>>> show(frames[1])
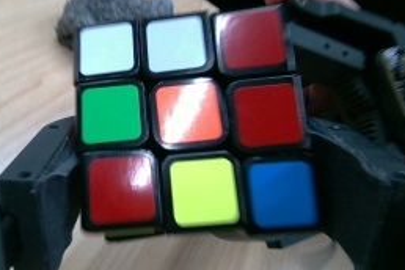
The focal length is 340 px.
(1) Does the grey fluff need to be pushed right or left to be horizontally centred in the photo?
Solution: Right.
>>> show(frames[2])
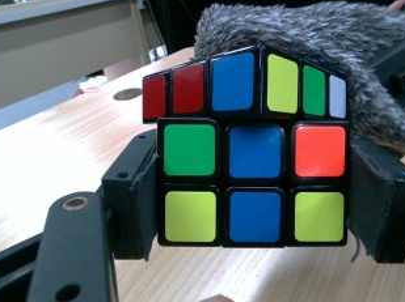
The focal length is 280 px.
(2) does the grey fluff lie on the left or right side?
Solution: Right.
